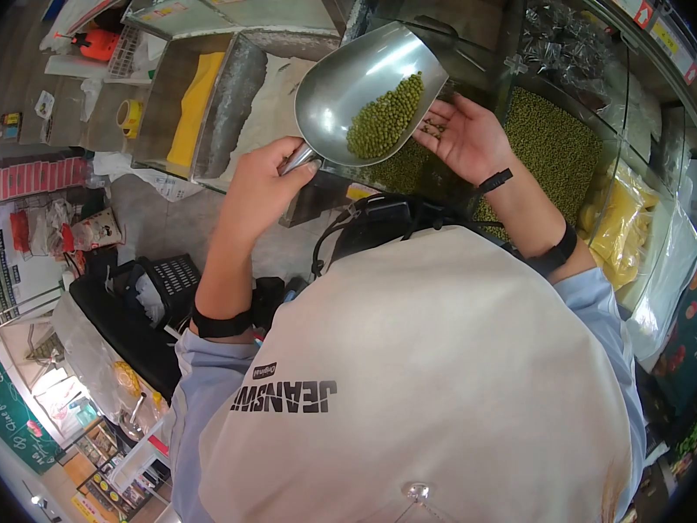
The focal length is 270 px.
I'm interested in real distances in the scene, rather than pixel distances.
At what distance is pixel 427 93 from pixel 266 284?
0.942 ft

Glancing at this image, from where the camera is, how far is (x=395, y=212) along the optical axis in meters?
0.31

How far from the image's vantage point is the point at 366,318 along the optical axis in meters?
0.16

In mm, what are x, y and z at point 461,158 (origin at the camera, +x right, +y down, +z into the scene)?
(122, -108, 254)

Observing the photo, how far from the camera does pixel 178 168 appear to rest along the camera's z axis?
72.5 centimetres

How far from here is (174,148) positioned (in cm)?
71.6

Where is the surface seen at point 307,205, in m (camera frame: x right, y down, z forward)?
(-0.090, -0.123, 0.584)

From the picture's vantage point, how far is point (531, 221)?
0.23 m

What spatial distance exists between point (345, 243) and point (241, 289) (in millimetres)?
149

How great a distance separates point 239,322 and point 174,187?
1367 millimetres

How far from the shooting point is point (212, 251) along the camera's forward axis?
23.9 cm

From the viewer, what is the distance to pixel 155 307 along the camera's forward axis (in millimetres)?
1340

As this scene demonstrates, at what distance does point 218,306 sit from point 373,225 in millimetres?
202

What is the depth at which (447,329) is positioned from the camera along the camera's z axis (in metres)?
0.15

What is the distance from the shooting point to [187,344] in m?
0.26

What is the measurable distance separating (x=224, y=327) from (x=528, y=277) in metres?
0.29

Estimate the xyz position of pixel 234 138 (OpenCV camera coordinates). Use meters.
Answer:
(-0.315, -0.336, 0.638)
